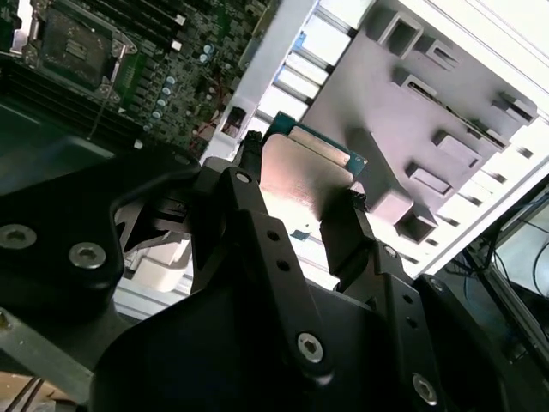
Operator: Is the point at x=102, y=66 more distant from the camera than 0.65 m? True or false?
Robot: false
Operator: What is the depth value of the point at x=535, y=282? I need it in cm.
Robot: 150.1 cm
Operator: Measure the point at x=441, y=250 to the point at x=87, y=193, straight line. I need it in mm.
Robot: 505 mm
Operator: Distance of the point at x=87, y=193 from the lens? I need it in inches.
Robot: 3.1 in
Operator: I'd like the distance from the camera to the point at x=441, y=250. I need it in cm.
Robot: 48.9 cm
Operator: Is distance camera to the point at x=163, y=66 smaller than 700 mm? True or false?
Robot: true
